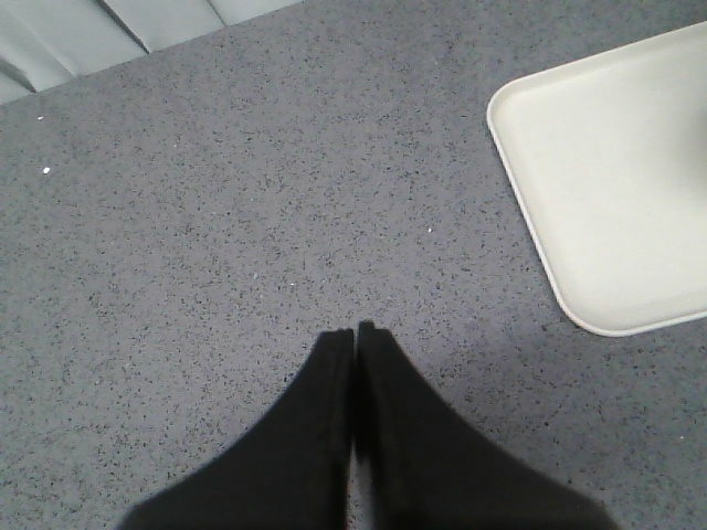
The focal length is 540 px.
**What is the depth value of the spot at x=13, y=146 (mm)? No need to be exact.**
Maybe 575 millimeters.

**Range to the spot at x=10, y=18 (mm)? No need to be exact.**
522 millimeters, roughly.

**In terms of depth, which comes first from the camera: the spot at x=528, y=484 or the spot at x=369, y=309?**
Looks like the spot at x=528, y=484.

